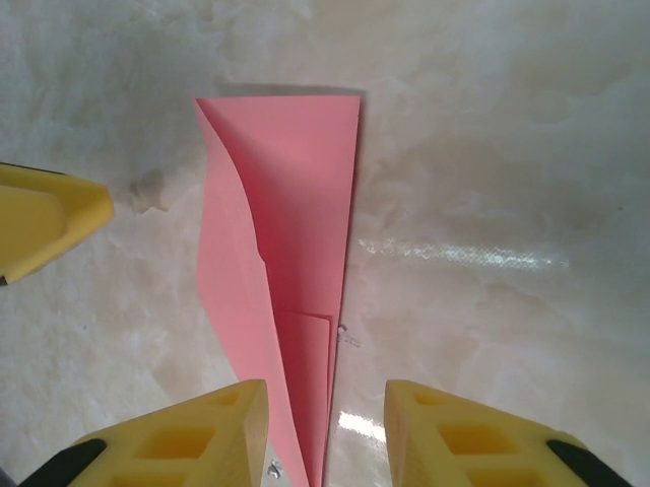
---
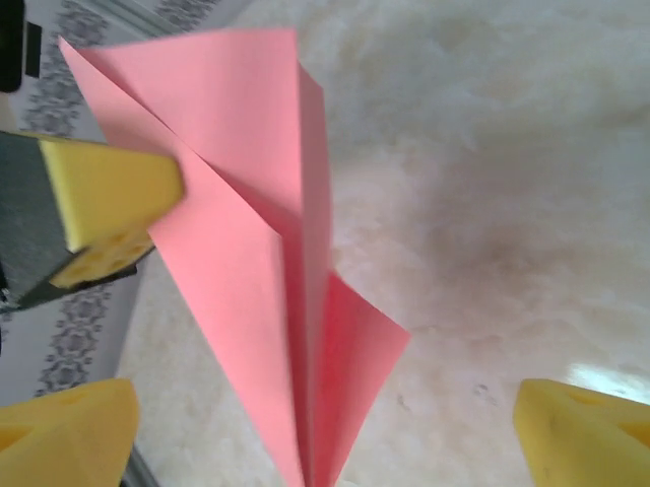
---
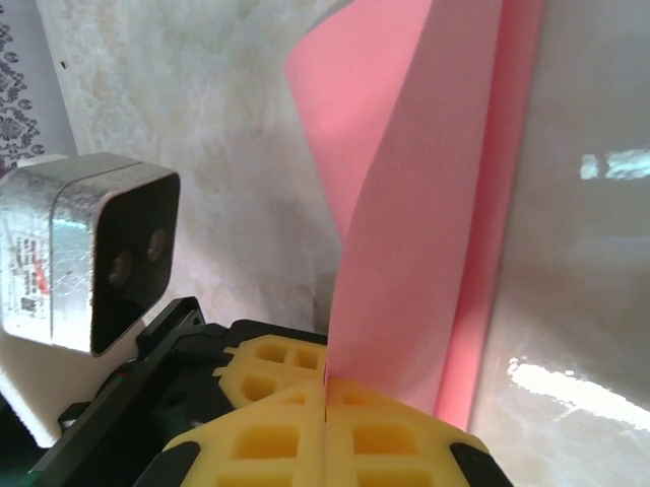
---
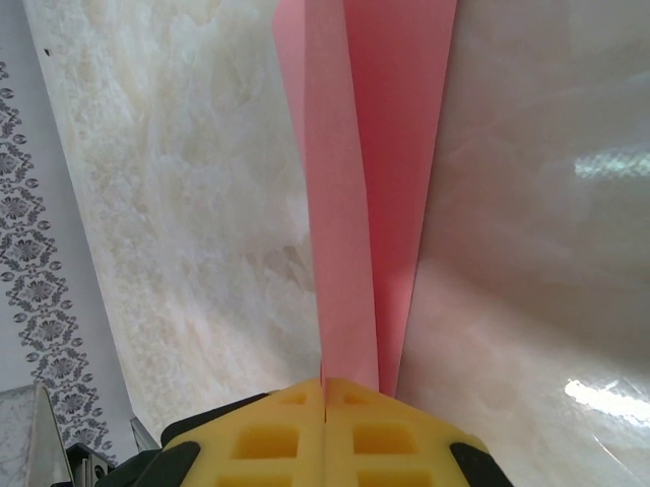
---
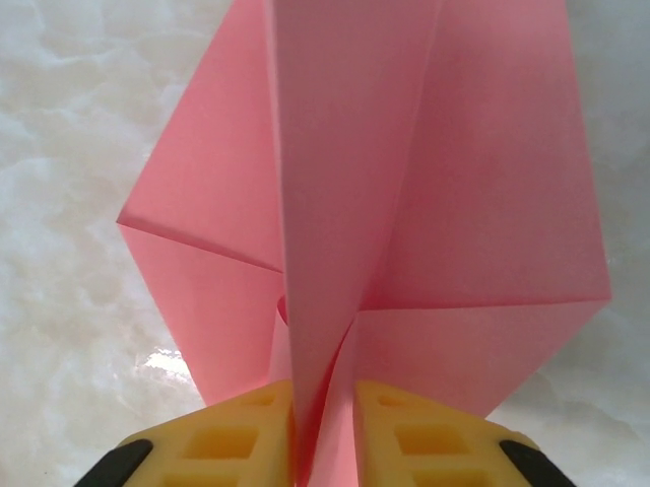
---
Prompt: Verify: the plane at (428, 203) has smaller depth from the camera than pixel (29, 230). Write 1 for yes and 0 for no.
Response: 1

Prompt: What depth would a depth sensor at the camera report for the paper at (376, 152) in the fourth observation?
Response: 117 millimeters

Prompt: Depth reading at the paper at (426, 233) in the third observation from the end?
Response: 90 millimeters

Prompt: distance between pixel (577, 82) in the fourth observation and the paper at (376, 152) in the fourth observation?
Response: 52 millimeters

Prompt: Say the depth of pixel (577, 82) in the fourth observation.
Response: 79 millimeters

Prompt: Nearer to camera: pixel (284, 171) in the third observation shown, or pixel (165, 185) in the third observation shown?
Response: Pixel (165, 185) in the third observation shown

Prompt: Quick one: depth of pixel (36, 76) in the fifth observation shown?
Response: 115 millimeters

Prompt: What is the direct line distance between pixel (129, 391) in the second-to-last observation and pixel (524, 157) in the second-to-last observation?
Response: 608 millimeters

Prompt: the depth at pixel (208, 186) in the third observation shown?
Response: 215 millimeters

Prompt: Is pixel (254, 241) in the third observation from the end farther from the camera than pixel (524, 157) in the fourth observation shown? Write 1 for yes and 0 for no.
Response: 1

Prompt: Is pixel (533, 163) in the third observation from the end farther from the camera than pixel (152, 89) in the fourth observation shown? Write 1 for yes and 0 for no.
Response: 0

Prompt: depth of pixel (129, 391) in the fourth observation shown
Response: 557 millimeters

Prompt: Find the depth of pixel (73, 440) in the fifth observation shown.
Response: 133 millimeters

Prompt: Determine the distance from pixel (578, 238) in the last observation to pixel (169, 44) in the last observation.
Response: 116 millimeters

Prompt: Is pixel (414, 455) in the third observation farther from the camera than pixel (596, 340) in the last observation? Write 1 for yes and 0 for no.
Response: 0

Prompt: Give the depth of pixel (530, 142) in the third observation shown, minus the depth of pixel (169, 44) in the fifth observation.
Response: -23 millimeters

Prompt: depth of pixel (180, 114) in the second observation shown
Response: 129 millimeters

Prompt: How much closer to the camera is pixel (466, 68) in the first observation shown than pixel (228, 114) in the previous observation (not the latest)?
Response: 40 millimeters

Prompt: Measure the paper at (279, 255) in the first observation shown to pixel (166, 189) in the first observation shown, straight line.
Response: 97 millimeters

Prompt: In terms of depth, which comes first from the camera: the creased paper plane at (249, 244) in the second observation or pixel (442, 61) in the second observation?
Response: The creased paper plane at (249, 244) in the second observation

